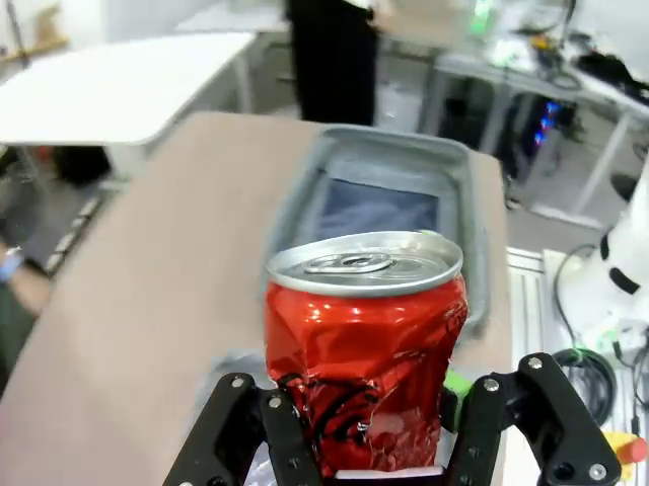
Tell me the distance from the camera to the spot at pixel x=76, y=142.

Roughly 0.670 metres

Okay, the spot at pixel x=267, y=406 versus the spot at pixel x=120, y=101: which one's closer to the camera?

The spot at pixel x=267, y=406

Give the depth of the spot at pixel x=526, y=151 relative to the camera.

Roughly 1.683 metres

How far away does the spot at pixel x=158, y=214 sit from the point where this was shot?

Roughly 0.506 metres

